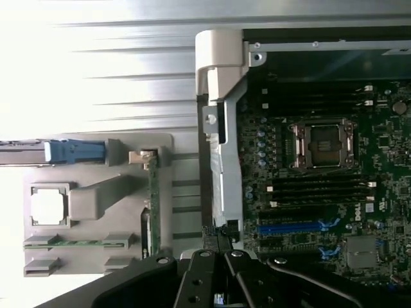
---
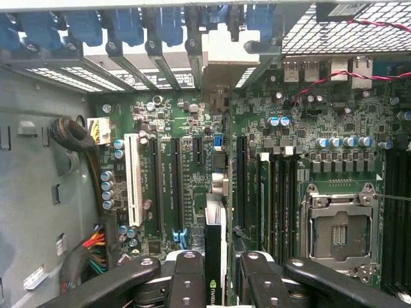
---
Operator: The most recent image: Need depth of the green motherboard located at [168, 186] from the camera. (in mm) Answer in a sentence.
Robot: I'd estimate 244mm.
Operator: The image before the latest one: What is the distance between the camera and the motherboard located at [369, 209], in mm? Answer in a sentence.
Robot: That's 370mm.
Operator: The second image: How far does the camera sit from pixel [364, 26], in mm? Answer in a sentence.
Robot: I'd say 147mm.
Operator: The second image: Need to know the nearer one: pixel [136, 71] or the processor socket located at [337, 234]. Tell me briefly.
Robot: pixel [136, 71]
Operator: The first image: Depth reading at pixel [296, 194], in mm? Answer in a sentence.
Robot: I'd say 362mm.
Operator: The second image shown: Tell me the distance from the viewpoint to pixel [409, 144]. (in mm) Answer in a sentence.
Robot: It's about 225mm away.
